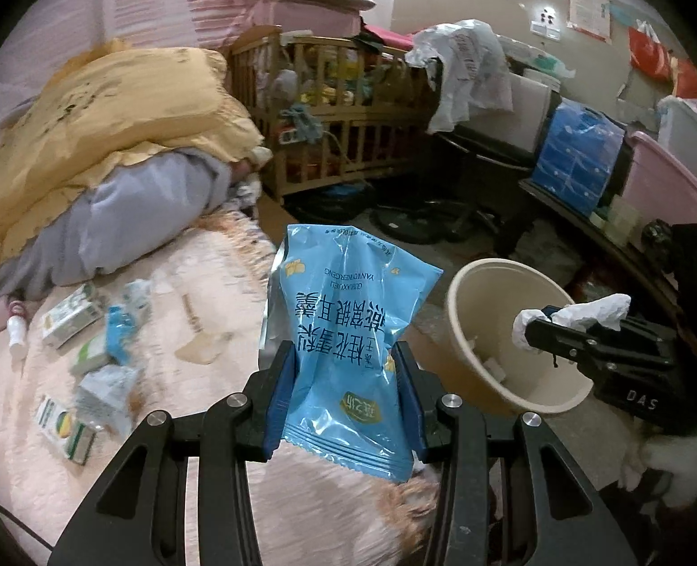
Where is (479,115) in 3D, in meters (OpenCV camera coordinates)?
(0.567, -0.722, 0.934)

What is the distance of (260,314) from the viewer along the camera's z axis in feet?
0.938

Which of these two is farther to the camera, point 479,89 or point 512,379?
point 479,89

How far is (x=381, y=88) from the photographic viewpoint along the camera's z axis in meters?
0.930

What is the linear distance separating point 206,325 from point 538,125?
1.283 meters

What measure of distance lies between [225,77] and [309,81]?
0.603 m

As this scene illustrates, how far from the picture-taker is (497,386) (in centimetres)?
24.9

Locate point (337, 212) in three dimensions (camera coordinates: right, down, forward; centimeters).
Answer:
(-4.7, -30.9, 118.3)

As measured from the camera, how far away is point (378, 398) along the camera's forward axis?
0.320 feet

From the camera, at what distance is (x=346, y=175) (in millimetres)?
1135

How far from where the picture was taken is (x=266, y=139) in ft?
2.960

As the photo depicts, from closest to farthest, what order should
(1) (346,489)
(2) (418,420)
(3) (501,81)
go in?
(2) (418,420), (1) (346,489), (3) (501,81)

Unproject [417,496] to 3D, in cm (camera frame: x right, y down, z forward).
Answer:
(5.6, 17.0, 16.7)

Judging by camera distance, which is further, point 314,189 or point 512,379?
point 314,189

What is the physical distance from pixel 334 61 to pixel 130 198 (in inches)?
34.38

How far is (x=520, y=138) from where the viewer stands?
884 millimetres

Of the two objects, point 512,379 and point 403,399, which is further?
point 512,379

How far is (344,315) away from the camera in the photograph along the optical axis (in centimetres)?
11.4

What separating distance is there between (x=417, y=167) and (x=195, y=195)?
123.8cm

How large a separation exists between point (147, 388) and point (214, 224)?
25.5cm

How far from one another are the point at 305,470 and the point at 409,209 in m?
1.303

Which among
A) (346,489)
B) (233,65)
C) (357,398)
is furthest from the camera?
(233,65)

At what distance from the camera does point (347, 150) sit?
105.6 cm
